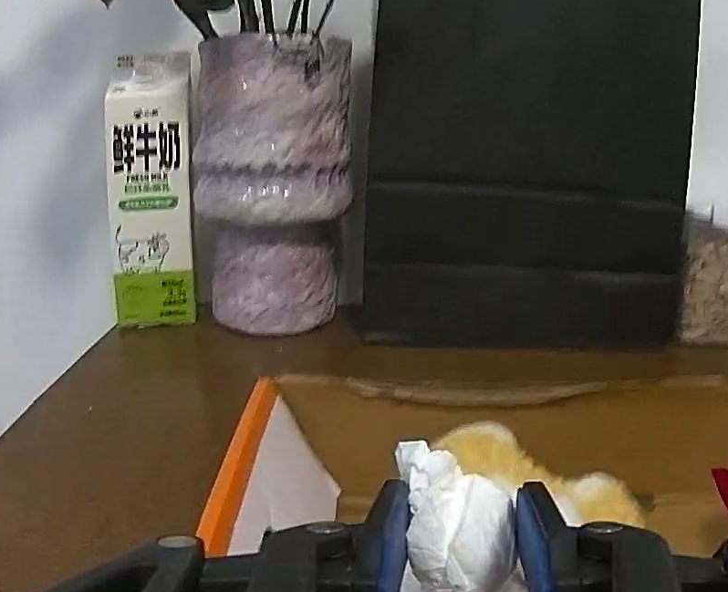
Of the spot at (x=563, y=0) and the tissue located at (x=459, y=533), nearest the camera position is the tissue located at (x=459, y=533).
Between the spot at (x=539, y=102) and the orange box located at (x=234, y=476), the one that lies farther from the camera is the spot at (x=539, y=102).
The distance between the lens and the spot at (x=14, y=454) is 37 cm.
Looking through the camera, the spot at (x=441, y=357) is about 52 cm away.
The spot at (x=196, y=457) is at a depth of 38 cm.
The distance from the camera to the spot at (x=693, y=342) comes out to 54 cm.
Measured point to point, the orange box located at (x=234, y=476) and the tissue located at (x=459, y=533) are 11 cm apart.
